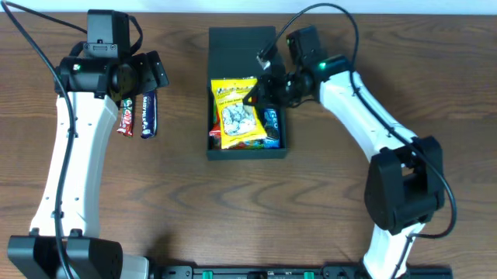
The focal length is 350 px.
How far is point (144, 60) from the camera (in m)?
0.641
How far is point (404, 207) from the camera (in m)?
0.490
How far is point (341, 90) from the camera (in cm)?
57.1
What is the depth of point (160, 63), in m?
0.664
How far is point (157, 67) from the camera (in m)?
0.664
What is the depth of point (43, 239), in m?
0.438
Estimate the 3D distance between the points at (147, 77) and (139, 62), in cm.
3.0
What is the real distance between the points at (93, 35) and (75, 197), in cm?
24.2
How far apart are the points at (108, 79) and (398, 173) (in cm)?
39.8
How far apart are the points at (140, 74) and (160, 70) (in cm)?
4.2
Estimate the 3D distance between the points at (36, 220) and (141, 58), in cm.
34.3
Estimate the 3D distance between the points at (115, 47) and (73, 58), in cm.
6.3
